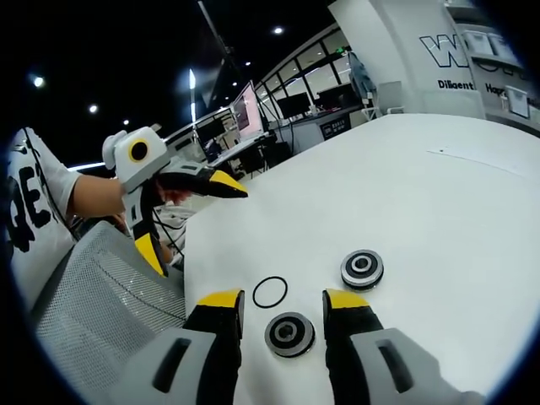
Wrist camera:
Q: how far the spot at pixel (341, 215) from the spot at pixel (368, 232)
[1] 6cm [2] 4cm [3] 9cm
A: 1
Q: Give me the depth of the spot at pixel (368, 232).
[1] 4cm [2] 9cm [3] 20cm [4] 2cm
A: 3
Q: is the camera less than 400cm away from the spot at pixel (279, 128)
[1] No [2] Yes
A: 2
Q: The spot at pixel (262, 135) or the spot at pixel (268, 70), farther from camera?
[1] the spot at pixel (268, 70) [2] the spot at pixel (262, 135)
A: 1
Q: What distance separates the spot at pixel (180, 70) from the camera?
[1] 243cm [2] 392cm
A: 1
Q: what depth is the spot at pixel (341, 215) at
[1] 26cm [2] 15cm
A: 1
Q: How far is the spot at pixel (205, 286) from me, looking through this camera?
[1] 4cm [2] 23cm [3] 13cm [4] 7cm
A: 2
